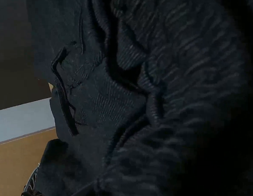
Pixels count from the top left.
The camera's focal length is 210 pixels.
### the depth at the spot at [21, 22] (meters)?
1.46 m

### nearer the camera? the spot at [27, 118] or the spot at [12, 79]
the spot at [27, 118]

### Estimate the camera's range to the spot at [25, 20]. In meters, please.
1.45 m

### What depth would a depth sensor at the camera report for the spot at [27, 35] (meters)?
1.68 m

